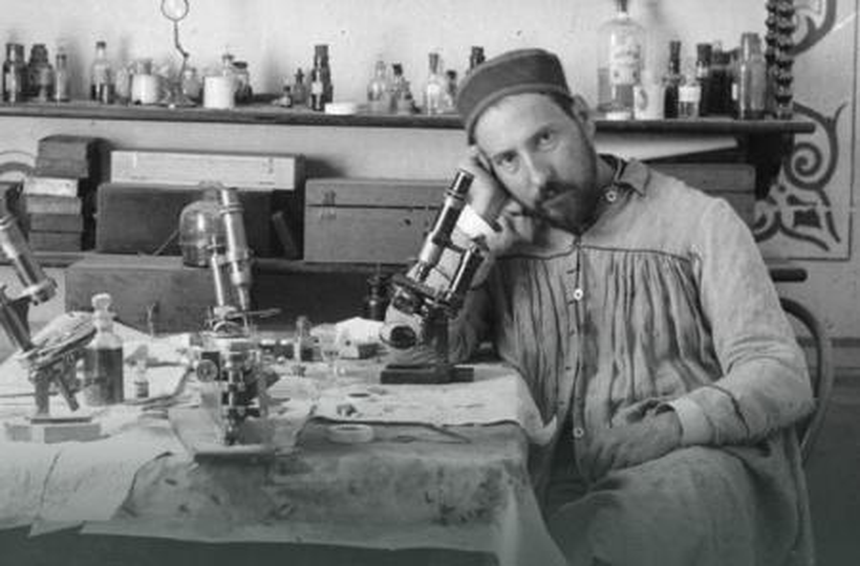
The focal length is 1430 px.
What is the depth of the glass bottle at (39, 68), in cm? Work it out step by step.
Endpoints: (39, 43), (39, 99)
Physical size ≈ 17.7 cm
Size in pixels = 99 - 43 = 56 px
Distance from the camera = focal length · physical size / size in pixels = 1430 · 17.7 / 56 = 452.0 cm
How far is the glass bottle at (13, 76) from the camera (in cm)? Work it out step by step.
Endpoints: (13, 42), (13, 103)
Physical size ≈ 19.0 cm
Size in pixels = 103 - 42 = 61 px
Distance from the camera = focal length · physical size / size in pixels = 1430 · 19.0 / 61 = 445.4 cm
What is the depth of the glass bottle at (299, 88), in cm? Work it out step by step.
Endpoints: (299, 67), (301, 104)
Physical size ≈ 11.8 cm
Size in pixels = √((301 - 299)² + (104 - 67)²) = 37 px
Distance from the camera = focal length · physical size / size in pixels = 1430 · 11.8 / 37 = 456.1 cm
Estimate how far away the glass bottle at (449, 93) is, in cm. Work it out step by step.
Endpoints: (450, 69), (450, 112)
Physical size ≈ 13.6 cm
Size in pixels = 112 - 69 = 43 px
Distance from the camera = focal length · physical size / size in pixels = 1430 · 13.6 / 43 = 452.3 cm
